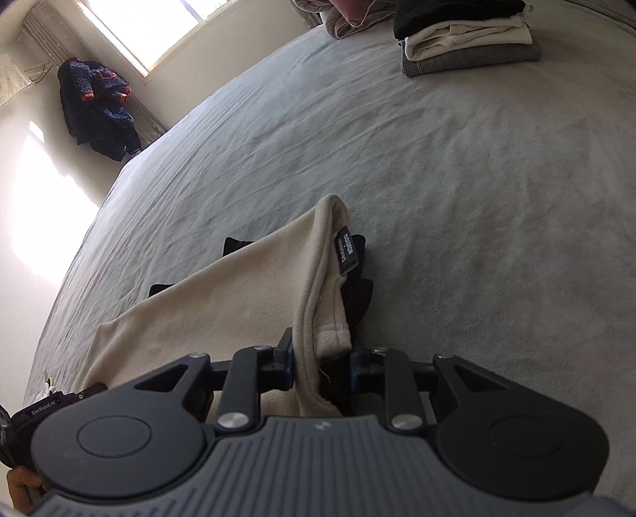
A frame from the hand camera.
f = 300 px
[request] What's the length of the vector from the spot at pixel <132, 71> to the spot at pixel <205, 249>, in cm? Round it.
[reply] 267 centimetres
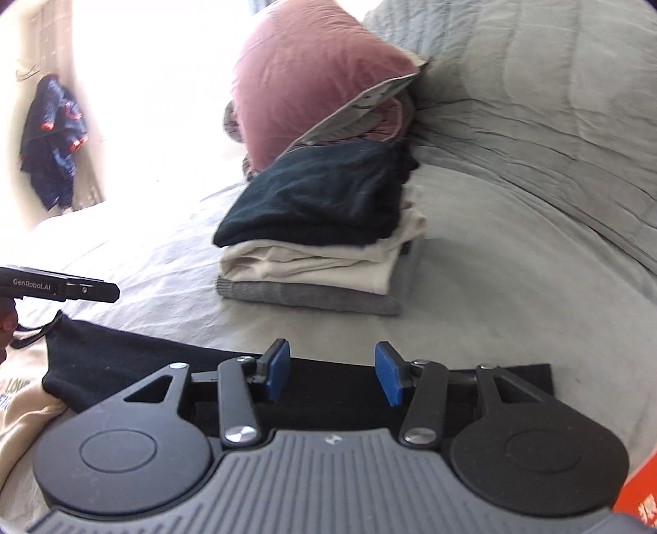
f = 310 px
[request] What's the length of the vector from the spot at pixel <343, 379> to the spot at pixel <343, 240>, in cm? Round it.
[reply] 10 centimetres
